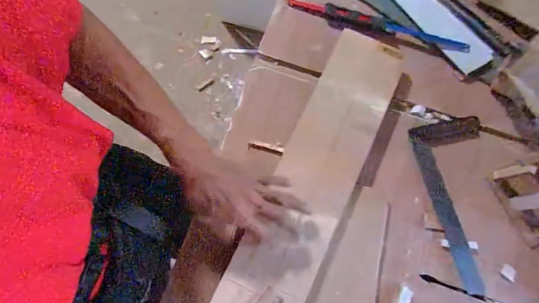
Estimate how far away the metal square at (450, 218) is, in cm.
49.3
